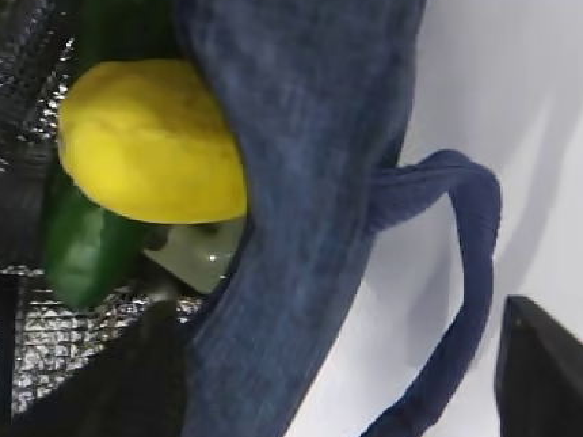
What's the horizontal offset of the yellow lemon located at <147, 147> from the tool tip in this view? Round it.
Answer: 2 inches left to line up with the yellow lemon located at <147, 147>.
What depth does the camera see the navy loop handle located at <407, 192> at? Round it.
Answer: It's roughly 6 inches from the lens.
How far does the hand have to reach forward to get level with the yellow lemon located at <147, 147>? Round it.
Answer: About 2 inches, forward only.
